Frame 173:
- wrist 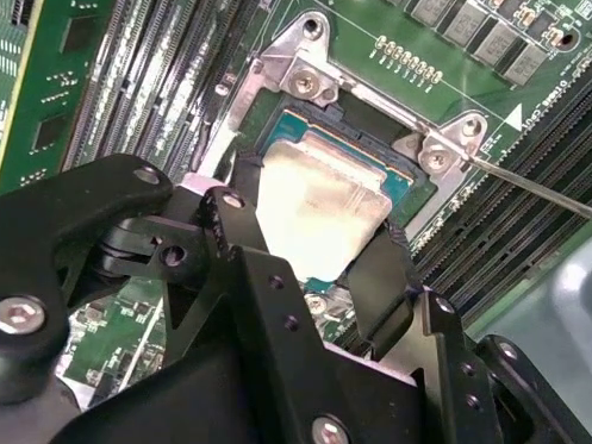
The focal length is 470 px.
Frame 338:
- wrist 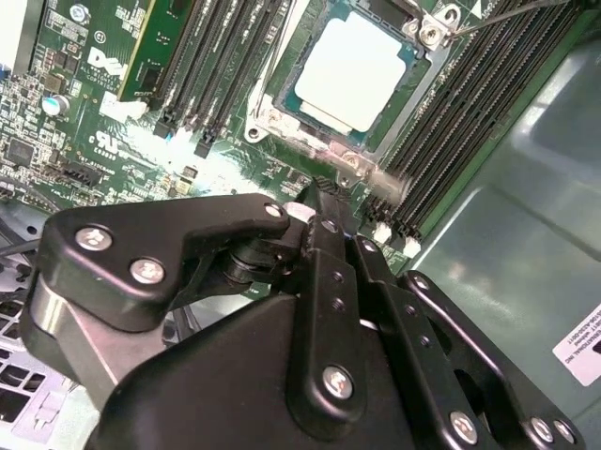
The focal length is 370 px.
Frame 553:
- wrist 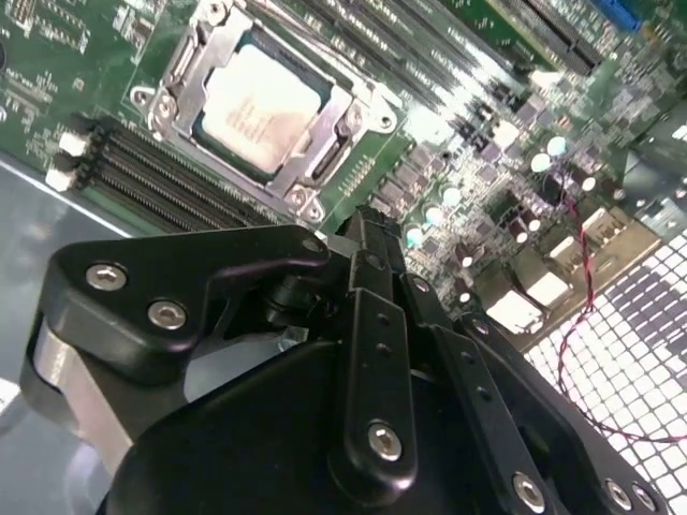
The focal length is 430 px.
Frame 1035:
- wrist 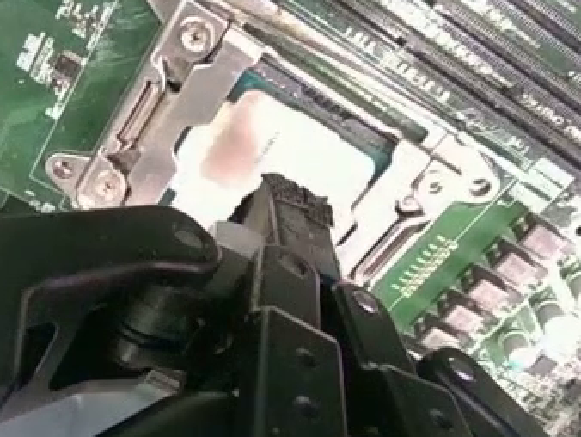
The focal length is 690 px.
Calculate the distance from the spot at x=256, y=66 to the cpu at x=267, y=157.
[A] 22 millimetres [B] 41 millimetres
A
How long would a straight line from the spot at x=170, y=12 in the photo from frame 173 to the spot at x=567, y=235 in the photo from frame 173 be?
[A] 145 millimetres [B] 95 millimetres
A
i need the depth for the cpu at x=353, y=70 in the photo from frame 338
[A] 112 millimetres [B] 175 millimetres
B
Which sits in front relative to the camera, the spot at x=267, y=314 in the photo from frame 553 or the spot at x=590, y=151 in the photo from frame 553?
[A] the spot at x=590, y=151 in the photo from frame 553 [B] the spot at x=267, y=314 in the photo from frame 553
B
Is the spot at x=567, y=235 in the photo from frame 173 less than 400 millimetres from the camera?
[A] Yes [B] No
A
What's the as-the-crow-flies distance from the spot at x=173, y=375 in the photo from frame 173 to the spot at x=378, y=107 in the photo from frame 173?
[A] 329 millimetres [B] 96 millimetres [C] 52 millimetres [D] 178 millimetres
B
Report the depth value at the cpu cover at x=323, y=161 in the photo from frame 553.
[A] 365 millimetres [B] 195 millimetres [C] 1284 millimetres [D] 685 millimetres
B
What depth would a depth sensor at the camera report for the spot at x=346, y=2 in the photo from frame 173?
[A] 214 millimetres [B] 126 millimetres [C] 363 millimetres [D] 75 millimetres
B
